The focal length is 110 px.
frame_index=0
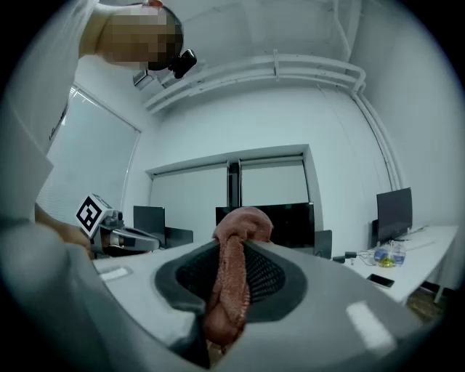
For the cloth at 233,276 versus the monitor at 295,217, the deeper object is the monitor.
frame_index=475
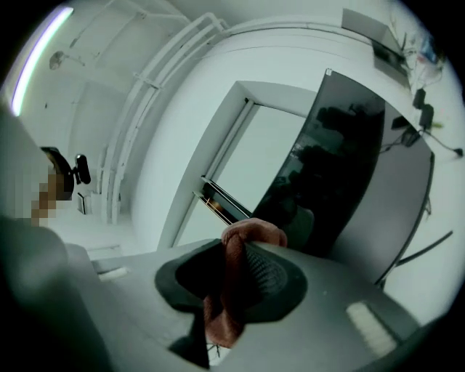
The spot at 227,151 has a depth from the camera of 80.3 cm.
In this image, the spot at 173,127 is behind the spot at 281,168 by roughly 69.8 cm.
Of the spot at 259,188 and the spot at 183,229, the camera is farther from the spot at 183,229.
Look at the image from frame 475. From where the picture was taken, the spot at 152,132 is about 120.0 cm away.
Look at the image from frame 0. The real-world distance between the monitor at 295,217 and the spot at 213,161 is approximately 102.1 cm.
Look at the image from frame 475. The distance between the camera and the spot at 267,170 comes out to 65.2 cm.
